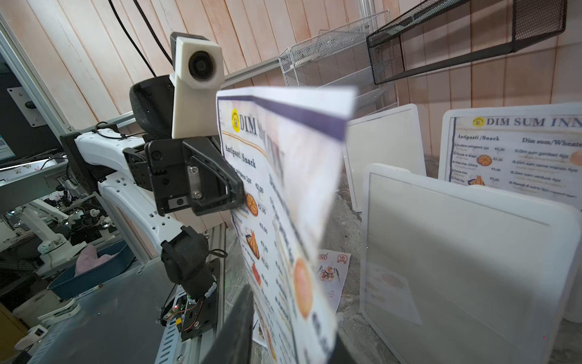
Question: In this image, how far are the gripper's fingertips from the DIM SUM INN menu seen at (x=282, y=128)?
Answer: approximately 7.2 cm

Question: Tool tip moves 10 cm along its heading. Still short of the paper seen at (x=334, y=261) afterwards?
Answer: yes

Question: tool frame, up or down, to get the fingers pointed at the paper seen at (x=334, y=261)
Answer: down

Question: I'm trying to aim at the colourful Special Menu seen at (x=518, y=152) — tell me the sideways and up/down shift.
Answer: right: 28.3 cm; up: 0.7 cm

